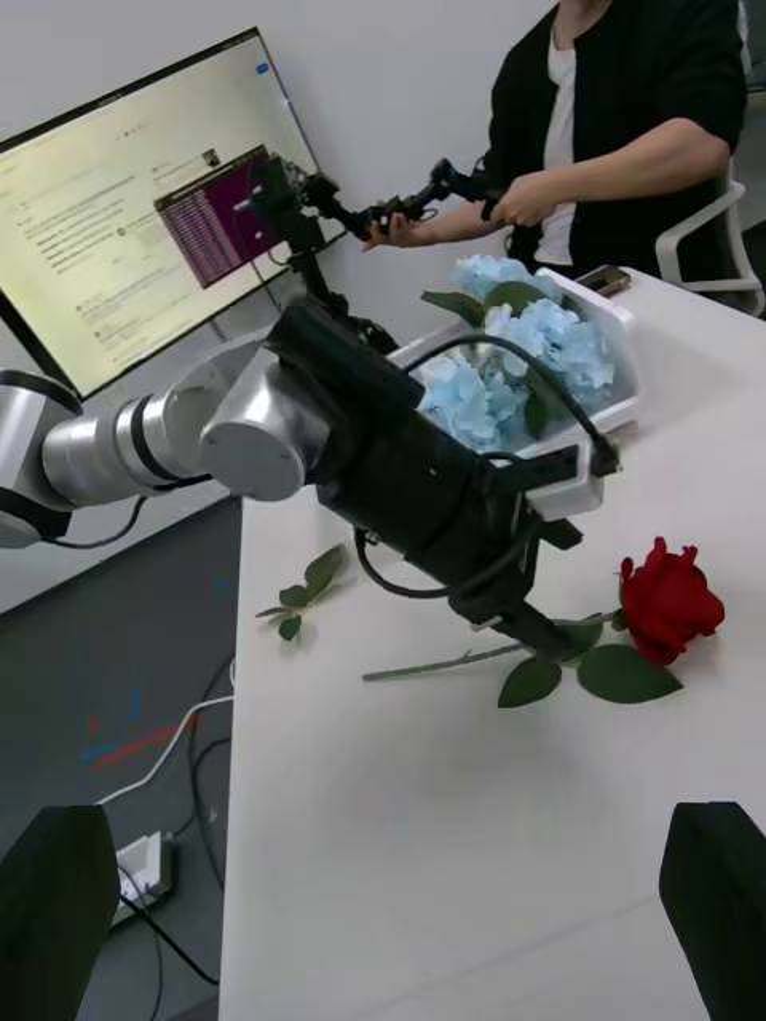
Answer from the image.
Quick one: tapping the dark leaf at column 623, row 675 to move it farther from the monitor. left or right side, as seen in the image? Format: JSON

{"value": "left"}

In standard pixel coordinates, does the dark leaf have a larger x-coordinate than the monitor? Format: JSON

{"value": "yes"}

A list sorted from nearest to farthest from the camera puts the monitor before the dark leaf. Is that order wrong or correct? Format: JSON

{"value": "wrong"}

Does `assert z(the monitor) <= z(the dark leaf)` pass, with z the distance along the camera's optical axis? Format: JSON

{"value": "no"}

